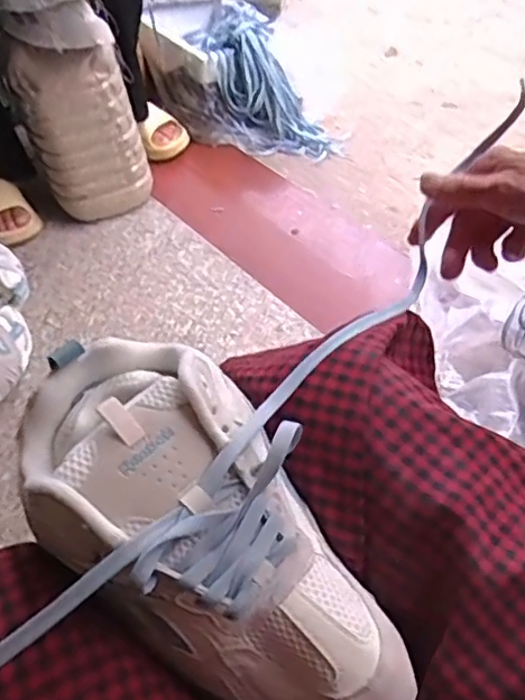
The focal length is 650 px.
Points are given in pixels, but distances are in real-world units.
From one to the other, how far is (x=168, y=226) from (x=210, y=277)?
0.16 meters

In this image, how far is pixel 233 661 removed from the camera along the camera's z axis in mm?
305

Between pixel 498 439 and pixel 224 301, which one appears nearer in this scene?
pixel 498 439

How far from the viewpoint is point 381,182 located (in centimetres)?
127.2

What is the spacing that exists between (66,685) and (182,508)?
91mm

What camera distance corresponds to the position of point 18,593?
312 millimetres

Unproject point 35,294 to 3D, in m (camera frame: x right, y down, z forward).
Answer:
(-0.375, -0.090, 1.138)

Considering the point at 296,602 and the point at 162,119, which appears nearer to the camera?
the point at 296,602

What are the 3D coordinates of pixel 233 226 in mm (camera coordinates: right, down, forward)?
(-46, -221, 1189)

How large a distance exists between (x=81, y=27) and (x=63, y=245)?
369 millimetres

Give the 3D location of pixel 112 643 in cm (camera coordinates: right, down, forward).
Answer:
(-7.2, 14.4, 31.7)

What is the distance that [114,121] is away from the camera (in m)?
1.13

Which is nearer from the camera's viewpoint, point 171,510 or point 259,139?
point 171,510

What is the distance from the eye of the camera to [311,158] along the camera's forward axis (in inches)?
52.98

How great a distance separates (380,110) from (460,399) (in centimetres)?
87.0

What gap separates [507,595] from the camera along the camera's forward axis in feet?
1.01

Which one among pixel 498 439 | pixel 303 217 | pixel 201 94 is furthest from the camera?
pixel 201 94

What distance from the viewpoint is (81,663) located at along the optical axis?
0.30 metres

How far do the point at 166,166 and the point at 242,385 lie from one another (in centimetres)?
100.0

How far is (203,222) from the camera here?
1211 mm

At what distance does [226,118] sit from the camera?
1.34 meters

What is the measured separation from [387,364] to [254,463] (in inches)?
4.11

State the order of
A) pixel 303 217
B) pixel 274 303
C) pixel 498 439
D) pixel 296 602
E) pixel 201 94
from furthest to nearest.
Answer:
pixel 201 94
pixel 303 217
pixel 274 303
pixel 498 439
pixel 296 602
